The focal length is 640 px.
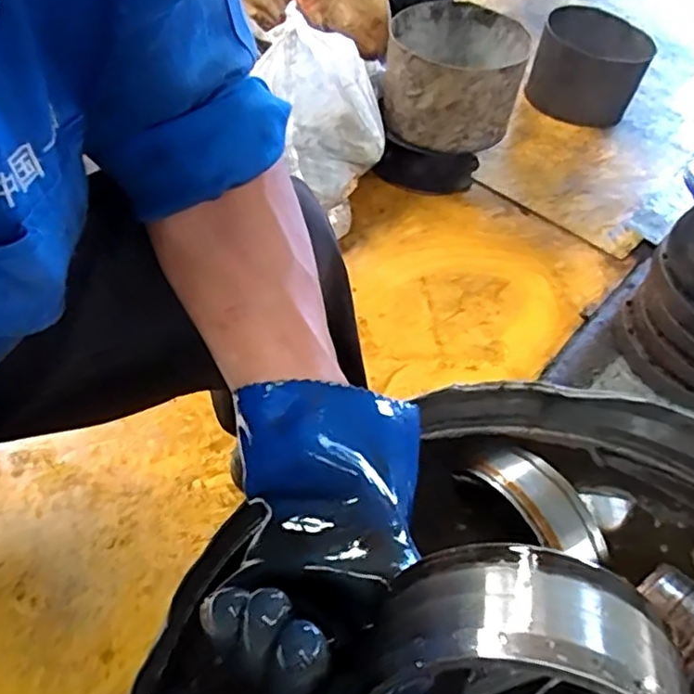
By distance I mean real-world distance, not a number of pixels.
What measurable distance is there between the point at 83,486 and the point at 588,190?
1.227m

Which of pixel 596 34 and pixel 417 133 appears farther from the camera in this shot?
pixel 596 34

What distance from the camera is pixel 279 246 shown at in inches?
15.15

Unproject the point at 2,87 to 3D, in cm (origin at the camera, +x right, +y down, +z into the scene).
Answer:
(-14.3, -10.8, 26.0)

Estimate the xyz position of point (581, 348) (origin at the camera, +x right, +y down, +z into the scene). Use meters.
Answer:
(0.411, 0.002, 1.123)

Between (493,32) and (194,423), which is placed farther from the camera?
(493,32)

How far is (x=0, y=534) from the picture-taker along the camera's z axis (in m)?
0.812

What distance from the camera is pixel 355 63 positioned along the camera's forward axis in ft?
4.058

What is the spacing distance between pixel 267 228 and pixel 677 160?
60.89 inches

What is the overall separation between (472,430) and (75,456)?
0.597 metres

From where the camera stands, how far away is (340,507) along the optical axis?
1.139ft

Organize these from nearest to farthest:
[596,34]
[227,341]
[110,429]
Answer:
[227,341], [110,429], [596,34]

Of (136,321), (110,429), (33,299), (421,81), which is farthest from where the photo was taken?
(421,81)

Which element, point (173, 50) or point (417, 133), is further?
point (417, 133)

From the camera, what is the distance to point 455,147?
4.291 ft

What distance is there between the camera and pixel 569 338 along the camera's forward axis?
1161mm

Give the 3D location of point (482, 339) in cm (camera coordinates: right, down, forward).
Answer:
(25.1, -1.5, 117.7)

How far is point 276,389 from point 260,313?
0.152 feet

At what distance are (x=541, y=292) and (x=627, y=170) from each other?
547 mm

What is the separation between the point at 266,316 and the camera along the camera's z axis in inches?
14.92

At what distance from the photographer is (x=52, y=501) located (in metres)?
0.845

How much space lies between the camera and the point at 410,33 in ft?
4.462

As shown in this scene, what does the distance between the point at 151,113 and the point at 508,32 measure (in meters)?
1.180
